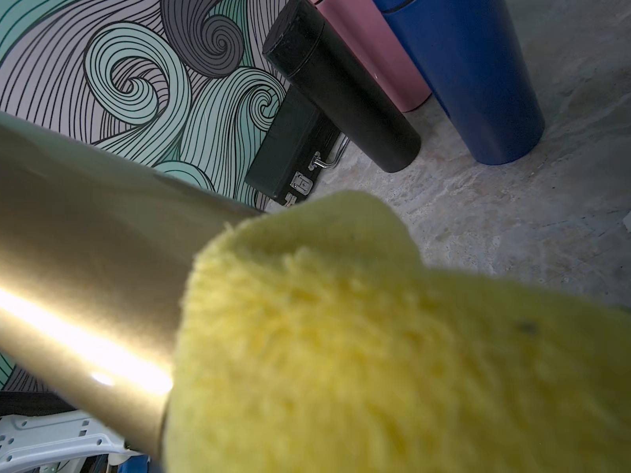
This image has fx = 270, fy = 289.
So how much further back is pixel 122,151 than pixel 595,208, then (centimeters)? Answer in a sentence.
The distance from the camera to pixel 122,151 exceeds that to pixel 595,208 by 28.6 centimeters.
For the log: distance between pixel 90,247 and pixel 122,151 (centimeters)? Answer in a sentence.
A string stretched from pixel 90,247 to pixel 122,151 would measure 58.4 centimeters.
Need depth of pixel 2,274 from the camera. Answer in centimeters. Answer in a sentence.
Pixel 2,274 has a depth from the camera of 6.6 centimeters.
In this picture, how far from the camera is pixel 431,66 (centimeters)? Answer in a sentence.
The camera depth at pixel 431,66 is 21.8 centimeters.
